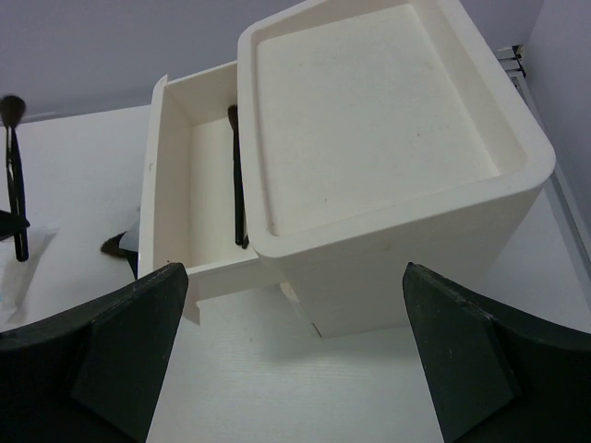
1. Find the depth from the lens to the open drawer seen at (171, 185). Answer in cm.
Around 35.4 cm.
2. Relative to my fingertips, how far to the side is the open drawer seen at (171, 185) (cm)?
11.9 cm to the left.
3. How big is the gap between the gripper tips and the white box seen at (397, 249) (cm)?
Around 12.1 cm.
